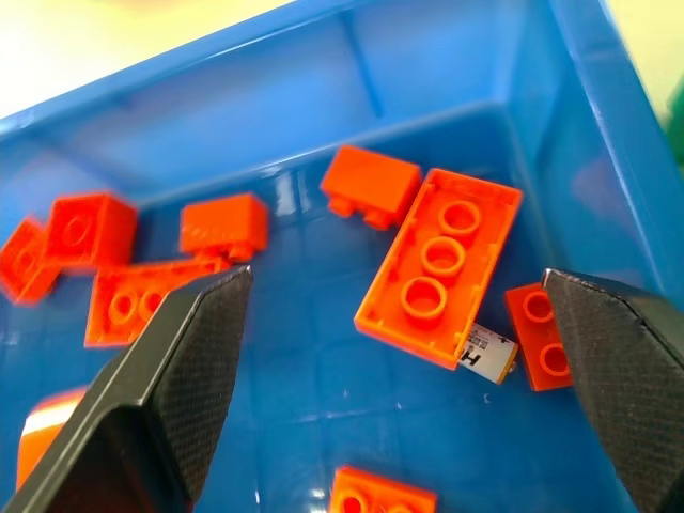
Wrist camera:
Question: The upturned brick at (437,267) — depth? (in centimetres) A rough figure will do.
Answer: 13

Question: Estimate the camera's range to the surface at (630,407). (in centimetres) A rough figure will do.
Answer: 7

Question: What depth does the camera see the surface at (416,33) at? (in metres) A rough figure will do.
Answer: 0.14

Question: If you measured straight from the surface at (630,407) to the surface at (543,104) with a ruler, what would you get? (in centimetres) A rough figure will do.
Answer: 9

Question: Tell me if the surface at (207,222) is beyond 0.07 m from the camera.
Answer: Yes

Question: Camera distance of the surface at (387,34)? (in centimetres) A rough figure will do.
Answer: 14

